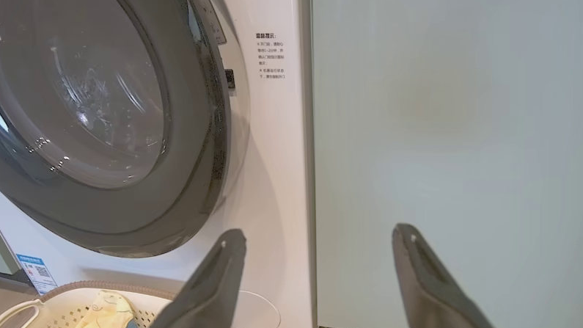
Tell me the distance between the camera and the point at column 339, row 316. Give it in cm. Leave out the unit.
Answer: 55.3
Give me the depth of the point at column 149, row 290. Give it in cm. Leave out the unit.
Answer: 58.6
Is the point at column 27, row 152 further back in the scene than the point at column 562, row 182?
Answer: yes
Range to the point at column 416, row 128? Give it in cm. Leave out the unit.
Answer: 38.9
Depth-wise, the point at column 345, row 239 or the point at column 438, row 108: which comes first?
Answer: point at column 438, row 108
